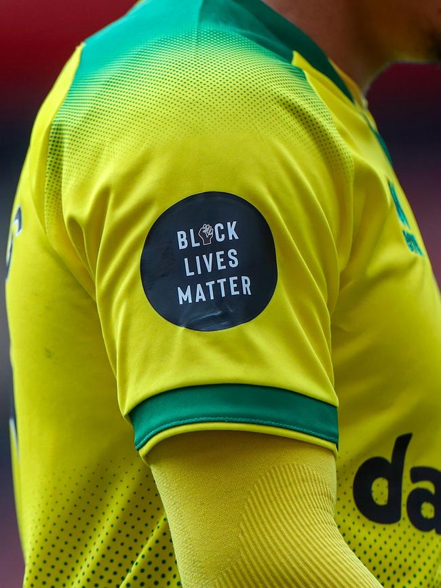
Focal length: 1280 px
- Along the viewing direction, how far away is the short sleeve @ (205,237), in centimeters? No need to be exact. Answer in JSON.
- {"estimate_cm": 77}
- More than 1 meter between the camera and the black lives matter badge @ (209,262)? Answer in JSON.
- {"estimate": false}
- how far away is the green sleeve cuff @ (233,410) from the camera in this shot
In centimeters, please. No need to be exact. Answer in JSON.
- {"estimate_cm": 75}
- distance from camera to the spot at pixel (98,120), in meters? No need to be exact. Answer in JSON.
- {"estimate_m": 0.82}
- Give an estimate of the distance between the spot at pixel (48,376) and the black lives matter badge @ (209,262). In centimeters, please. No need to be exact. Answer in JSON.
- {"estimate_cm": 18}
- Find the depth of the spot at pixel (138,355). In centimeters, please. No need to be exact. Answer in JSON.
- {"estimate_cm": 77}
